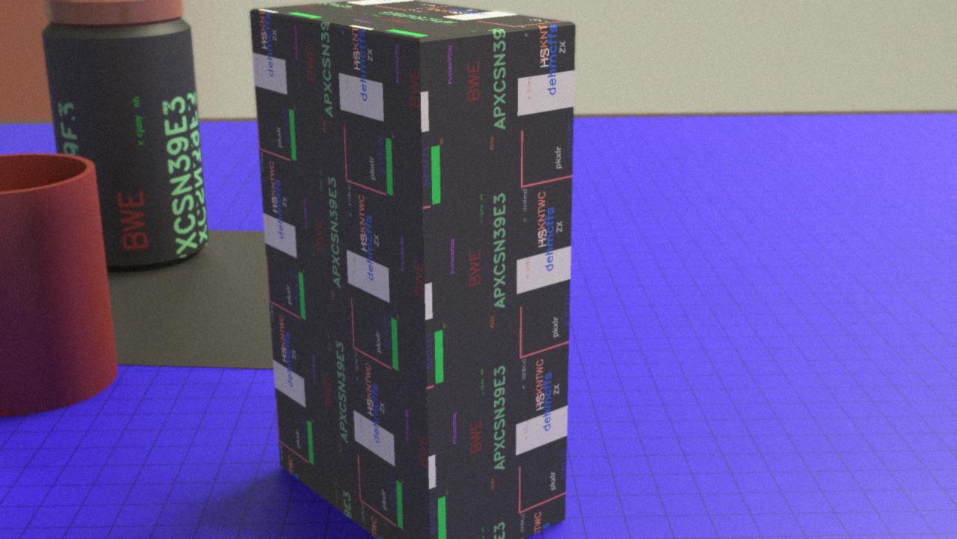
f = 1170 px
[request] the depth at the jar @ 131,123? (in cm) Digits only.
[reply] 61.8
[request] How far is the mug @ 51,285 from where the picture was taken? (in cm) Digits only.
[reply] 47.0
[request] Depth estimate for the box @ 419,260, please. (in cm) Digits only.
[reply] 33.4
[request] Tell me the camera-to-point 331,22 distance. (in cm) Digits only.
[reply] 34.7
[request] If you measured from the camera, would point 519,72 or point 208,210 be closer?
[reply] point 519,72
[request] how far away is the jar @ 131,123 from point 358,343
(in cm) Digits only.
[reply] 30.3
